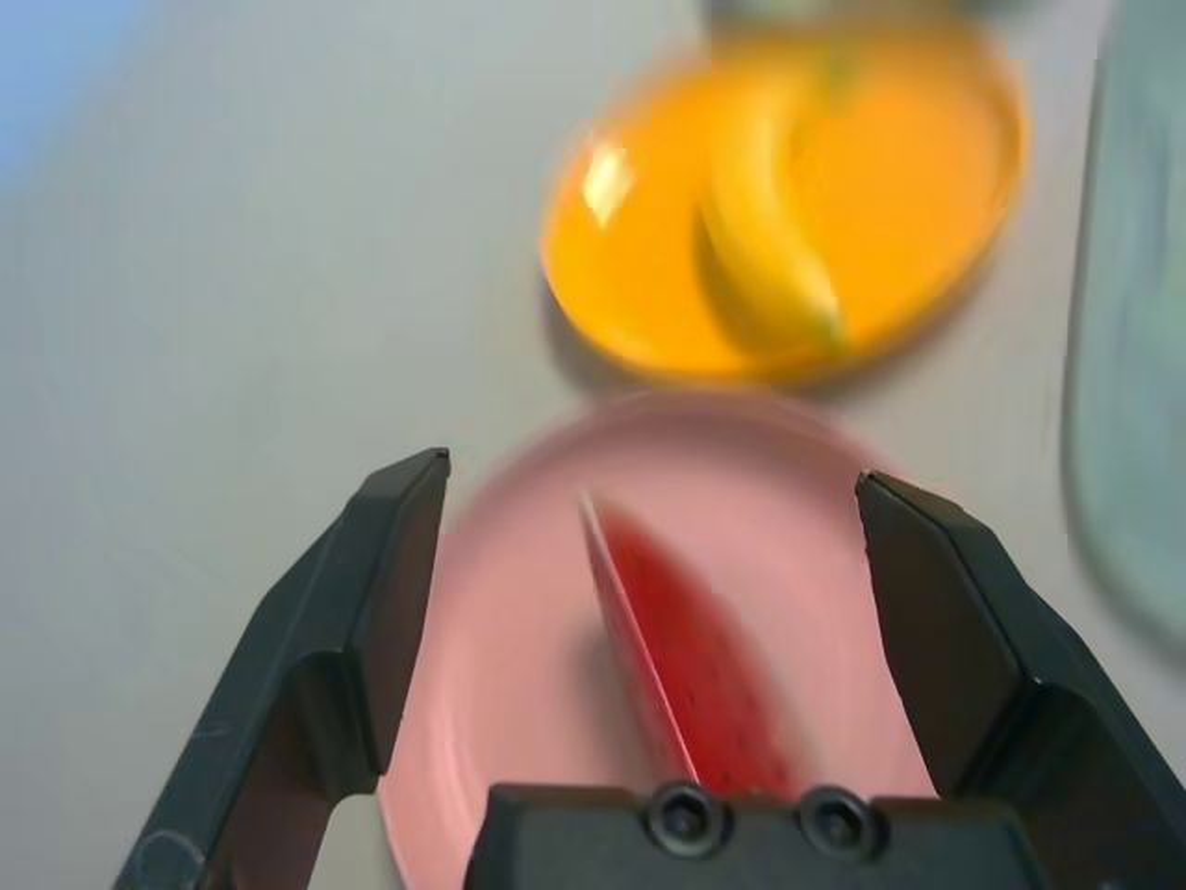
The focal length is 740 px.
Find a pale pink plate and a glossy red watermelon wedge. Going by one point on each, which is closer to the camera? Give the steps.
Pale pink plate: pixel (744, 481), depth ~ 27.5 cm
Glossy red watermelon wedge: pixel (697, 694), depth ~ 21.8 cm
Comparison: 21.8 < 27.5
Closer to the camera: glossy red watermelon wedge
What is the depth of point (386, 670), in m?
0.090
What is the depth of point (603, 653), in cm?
27.1
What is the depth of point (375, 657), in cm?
8.5
